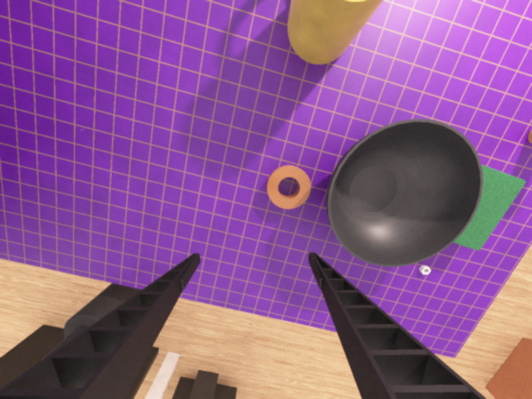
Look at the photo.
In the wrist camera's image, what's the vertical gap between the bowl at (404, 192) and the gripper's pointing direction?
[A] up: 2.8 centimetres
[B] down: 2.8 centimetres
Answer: [A]
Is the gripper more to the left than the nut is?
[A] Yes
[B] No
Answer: [A]
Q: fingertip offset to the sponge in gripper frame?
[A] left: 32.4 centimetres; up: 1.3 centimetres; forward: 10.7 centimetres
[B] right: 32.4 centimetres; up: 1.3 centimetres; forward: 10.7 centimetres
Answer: [B]
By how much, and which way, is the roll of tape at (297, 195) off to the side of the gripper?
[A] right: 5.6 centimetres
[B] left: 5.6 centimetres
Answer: [A]
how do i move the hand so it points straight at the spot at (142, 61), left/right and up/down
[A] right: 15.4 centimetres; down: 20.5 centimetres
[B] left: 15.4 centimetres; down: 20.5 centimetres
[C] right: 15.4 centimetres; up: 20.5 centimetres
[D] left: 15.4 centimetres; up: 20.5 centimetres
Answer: [D]
